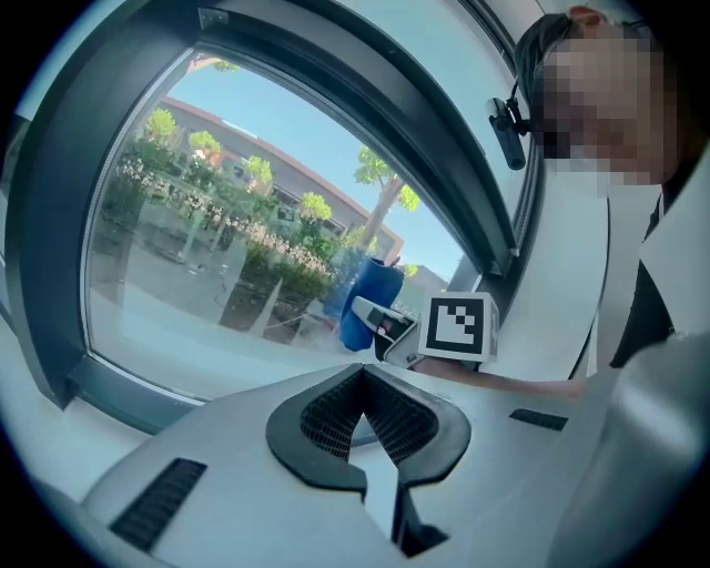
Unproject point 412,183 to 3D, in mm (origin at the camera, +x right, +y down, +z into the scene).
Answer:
(103, -196, 293)

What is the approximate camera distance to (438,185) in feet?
0.90

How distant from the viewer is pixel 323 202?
265 mm

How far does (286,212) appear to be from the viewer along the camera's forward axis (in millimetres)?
248

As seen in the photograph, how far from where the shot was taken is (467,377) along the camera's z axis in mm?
137

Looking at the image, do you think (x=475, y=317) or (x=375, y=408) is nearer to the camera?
(x=375, y=408)

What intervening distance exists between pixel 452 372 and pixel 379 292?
0.14m

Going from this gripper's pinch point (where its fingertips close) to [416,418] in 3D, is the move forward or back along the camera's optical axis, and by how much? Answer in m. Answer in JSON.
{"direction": "back", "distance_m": 0.050}

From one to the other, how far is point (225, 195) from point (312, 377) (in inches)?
10.81

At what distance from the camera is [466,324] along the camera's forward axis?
0.13 m

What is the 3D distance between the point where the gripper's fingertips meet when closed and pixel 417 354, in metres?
0.08

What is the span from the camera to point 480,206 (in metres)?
0.28

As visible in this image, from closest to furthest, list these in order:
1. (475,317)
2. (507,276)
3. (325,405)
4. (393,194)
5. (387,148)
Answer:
(325,405)
(475,317)
(387,148)
(393,194)
(507,276)

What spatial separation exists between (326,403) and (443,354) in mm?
112

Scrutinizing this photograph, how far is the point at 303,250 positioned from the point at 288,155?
157 millimetres

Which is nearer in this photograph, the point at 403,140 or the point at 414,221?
the point at 403,140

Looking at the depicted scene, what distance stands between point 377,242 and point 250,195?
0.25 meters

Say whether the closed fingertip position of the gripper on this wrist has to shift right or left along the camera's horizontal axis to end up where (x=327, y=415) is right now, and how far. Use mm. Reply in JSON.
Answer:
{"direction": "left", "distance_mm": 23}

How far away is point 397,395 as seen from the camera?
0.235 ft

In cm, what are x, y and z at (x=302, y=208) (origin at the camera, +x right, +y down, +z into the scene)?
(-9.4, -12.5, 25.6)

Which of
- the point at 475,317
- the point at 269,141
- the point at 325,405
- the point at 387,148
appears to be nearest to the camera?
the point at 325,405

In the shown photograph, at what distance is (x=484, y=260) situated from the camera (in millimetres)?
448

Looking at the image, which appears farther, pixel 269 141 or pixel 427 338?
pixel 269 141

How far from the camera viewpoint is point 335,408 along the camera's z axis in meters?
0.07

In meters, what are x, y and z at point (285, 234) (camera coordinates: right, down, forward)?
(-0.123, -0.081, 0.261)

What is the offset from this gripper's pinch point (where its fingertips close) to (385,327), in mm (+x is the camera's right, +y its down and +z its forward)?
(23, 0, 87)

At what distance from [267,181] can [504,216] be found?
50.1 centimetres
